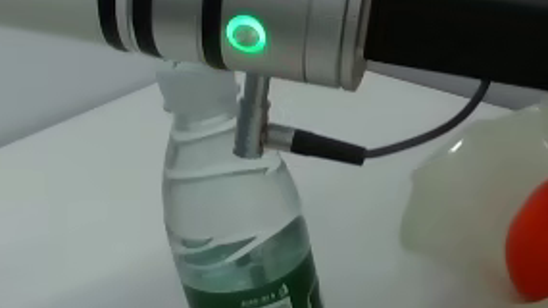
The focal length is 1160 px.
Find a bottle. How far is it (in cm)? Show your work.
Position in the image: (237, 231)
Endpoints: (175, 265), (306, 232)
Span in pixels = √((306 - 175)² + (265 - 232)²) = 135 px
True span ≈ 5.8 cm
Distance from the camera = focal length × true span / span in pixels = 1160 × 5.8 / 135 = 49.8 cm
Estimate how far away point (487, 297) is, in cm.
57.4
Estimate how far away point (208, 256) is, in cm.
48.9
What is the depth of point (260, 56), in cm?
39.9
